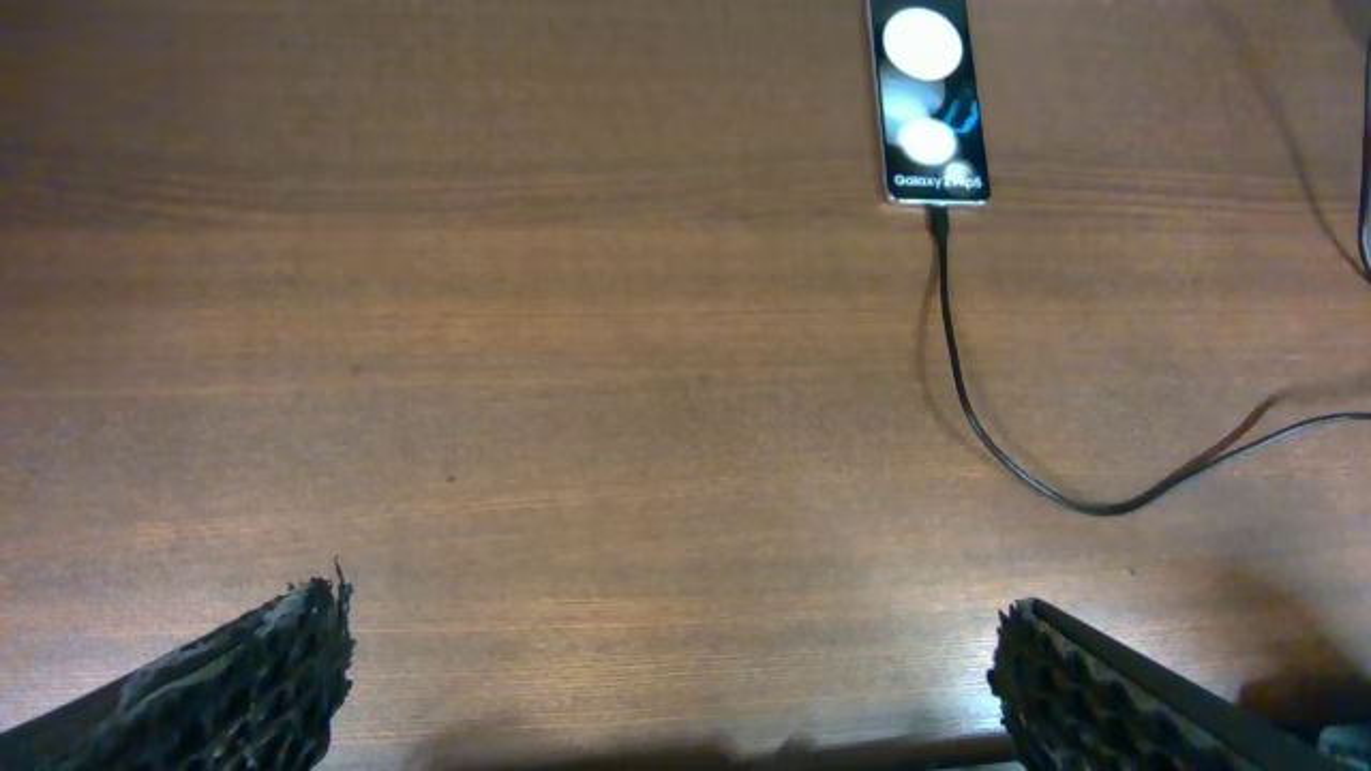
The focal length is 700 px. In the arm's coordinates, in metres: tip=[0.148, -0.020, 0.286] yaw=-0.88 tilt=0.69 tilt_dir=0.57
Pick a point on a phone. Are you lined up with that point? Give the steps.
Phone: at (935, 168)
Spot straight below the gripper: (630, 570)
Gap right in the image ~ 0.192 m
Gap up in the image ~ 0.255 m
Image right, in the arm's axes = (cos(yaw), sin(yaw)) = (cos(-0.88), sin(-0.88)) = (0.637, -0.771)
Image up, in the arm's axes = (-sin(yaw), cos(yaw)) = (0.771, 0.637)
Move = gap right * image right + gap up * image up = 0.192 * (0.637, -0.771) + 0.255 * (0.771, 0.637) = (0.319, 0.014) m
Goal = tip + move = (0.148, -0.020) + (0.319, 0.014) = (0.467, -0.006) m
Distance to move = sqrt(0.319**2 + 0.014**2) = 0.319 m
Lined up (within 0.02 m)? 0.319 >= 0.02, so no
